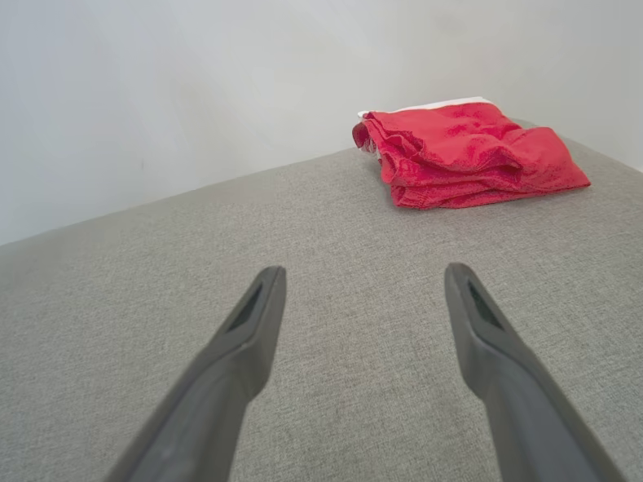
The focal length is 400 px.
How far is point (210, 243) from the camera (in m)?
0.315
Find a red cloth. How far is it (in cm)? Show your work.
Position in the image: (463, 161)
Endpoints: (380, 163), (565, 146)
Span in pixels = sqrt((565 - 380)^2 + (163 - 146)^2) = 186 px
True span: about 14.2 cm
Depth = focal length * true span / span in pixels = 400 * 14.2 / 186 = 30.5 cm
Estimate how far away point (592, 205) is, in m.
0.299
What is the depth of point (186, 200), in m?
0.412
